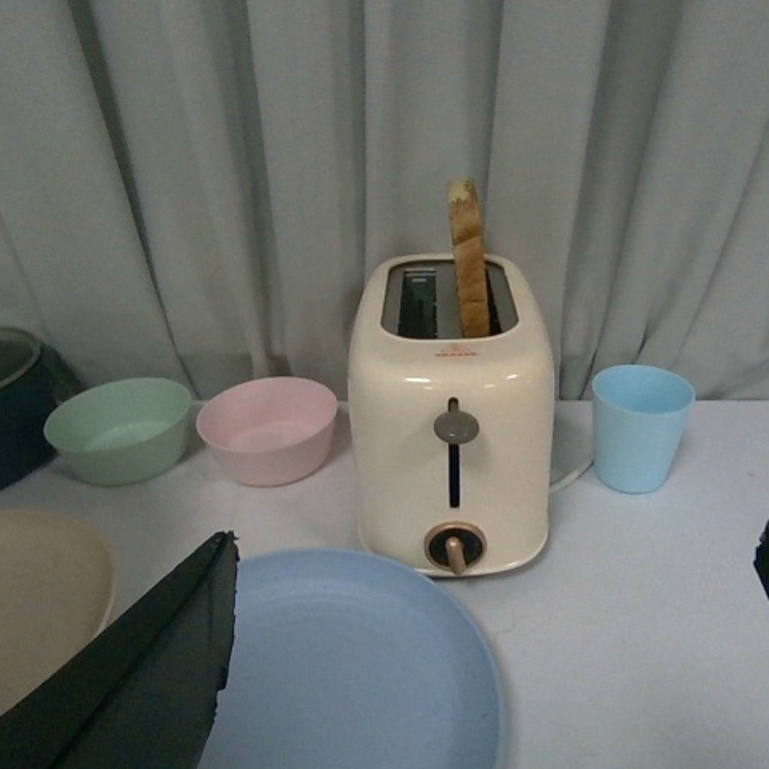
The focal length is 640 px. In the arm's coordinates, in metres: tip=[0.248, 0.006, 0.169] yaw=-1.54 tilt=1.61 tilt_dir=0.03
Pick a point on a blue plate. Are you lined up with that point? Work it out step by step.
Blue plate: at (348, 665)
Going straight down, the gripper lands: below the picture
Gap right in the picture ≈ -0.059 m
Gap up in the picture ≈ 0.179 m
Picture right, in the arm's axes = (cos(yaw), sin(yaw)) = (cos(-1.54), sin(-1.54)) = (0.031, -1.000)
Picture up, in the arm's axes = (-sin(yaw), cos(yaw)) = (1.000, 0.031)
Move = gap right × picture right + gap up × picture up = -0.059 × (0.031, -1.000) + 0.179 × (1.000, 0.031) = (0.177, 0.065) m
New position = tip + move = (0.248, 0.006) + (0.177, 0.065) = (0.425, 0.071) m
Length of the move = √(0.177² + 0.065²) = 0.189 m
Lined up (within 0.02 m)? 0.189 ≥ 0.02, so no
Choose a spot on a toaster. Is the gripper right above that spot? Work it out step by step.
Toaster: at (452, 409)
Going straight down, the gripper lands: below the picture
Gap right in the picture ≈ 0.006 m
Gap up in the picture ≈ 0.233 m
Picture right, in the arm's axes = (cos(yaw), sin(yaw)) = (cos(-1.54), sin(-1.54)) = (0.031, -1.000)
Picture up, in the arm's axes = (-sin(yaw), cos(yaw)) = (1.000, 0.031)
Move = gap right × picture right + gap up × picture up = 0.006 × (0.031, -1.000) + 0.233 × (1.000, 0.031) = (0.233, 0.001) m
New position = tip + move = (0.248, 0.006) + (0.233, 0.001) = (0.481, 0.007) m
Length of the move = √(0.233² + 0.001²) = 0.233 m
Lined up (within 0.02 m)? 0.233 ≥ 0.02, so no
